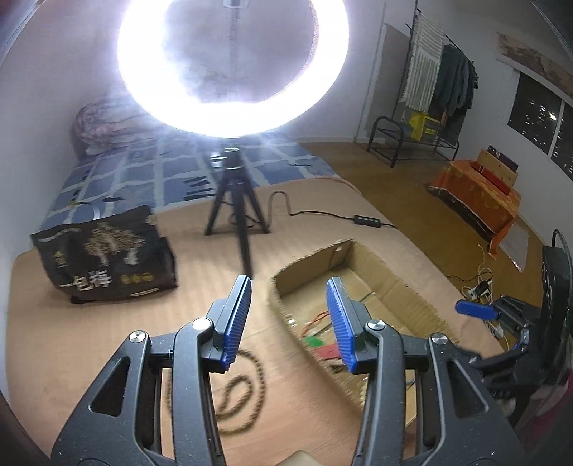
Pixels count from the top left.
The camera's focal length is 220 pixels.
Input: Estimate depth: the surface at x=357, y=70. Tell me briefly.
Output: Its depth is about 1.48 m.
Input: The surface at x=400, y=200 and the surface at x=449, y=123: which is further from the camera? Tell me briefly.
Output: The surface at x=449, y=123 is more distant.
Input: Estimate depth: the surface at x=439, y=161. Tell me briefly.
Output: Close to 2.16 m.
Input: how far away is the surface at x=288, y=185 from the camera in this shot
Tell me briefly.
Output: 0.58 m from the camera.
